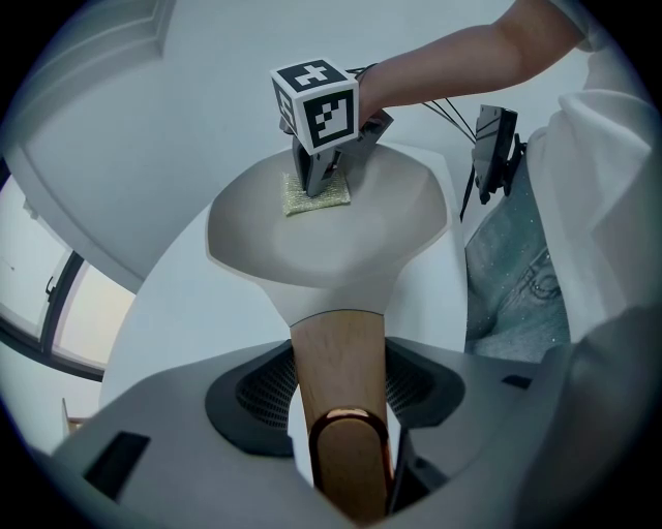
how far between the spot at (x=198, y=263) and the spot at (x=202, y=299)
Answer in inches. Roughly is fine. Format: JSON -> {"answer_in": 3}
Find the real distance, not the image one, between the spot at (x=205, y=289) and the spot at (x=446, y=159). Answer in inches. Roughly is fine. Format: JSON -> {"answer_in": 32}
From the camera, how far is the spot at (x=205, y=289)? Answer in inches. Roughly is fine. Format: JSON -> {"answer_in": 9}
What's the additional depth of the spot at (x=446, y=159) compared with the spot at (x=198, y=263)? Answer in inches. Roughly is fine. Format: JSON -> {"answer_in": 7}
